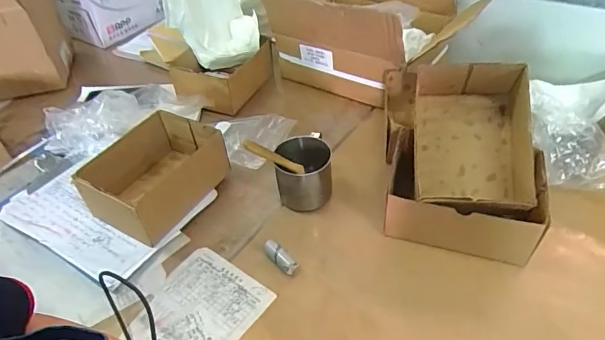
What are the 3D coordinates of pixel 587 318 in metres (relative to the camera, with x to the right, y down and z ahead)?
(0.355, 0.185, 0.547)

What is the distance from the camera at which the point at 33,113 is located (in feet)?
3.280

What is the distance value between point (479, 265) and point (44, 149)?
0.812 meters

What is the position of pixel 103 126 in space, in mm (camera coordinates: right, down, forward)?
(-361, -78, 798)

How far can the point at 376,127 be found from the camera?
834 millimetres

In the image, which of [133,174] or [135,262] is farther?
[133,174]

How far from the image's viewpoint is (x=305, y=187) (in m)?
0.666

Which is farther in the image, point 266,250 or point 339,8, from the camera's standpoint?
point 339,8

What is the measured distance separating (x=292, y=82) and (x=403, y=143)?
412 millimetres

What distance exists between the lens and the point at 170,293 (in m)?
0.610

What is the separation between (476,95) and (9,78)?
1.024 m

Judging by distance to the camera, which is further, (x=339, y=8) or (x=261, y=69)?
(x=261, y=69)

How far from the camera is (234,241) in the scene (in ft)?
2.195

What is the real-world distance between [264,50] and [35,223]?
0.557m

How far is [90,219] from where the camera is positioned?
71.2 cm

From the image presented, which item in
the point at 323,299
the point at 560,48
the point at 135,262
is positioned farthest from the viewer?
the point at 560,48

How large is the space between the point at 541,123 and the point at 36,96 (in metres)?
1.059

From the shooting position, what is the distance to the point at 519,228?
1.972 feet

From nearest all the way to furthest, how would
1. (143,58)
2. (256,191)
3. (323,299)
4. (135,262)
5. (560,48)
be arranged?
(323,299) < (135,262) < (256,191) < (560,48) < (143,58)

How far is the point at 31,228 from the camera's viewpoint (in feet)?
2.340

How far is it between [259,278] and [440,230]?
0.271 meters

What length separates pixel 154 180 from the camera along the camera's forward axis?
2.583 ft

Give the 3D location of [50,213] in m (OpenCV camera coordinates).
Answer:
(-0.419, 0.073, 0.732)
